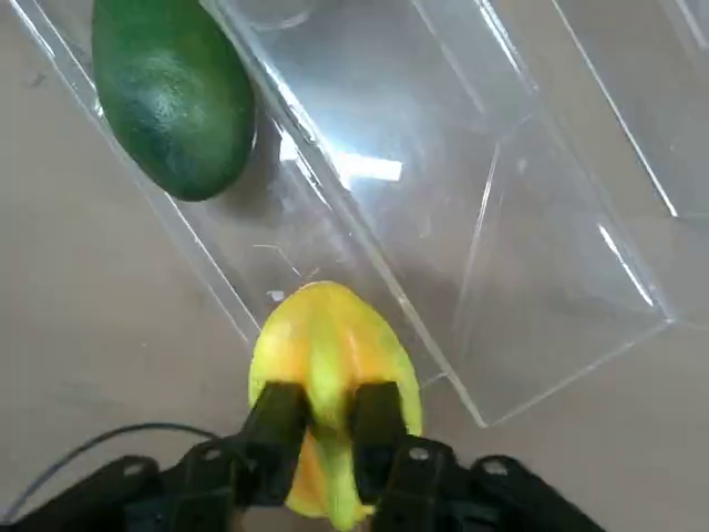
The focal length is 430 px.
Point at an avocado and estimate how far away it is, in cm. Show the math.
Location: (175, 94)
Edge pixels: (100, 100), (254, 100)
Size in the image = 254 - 100 = 154 px
Real size: about 5.6 cm
Depth = focal length * real size / size in the image = 430 * 5.6 / 154 = 15.6 cm
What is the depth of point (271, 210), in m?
0.240
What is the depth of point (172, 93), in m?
0.151
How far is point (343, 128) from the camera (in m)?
0.234
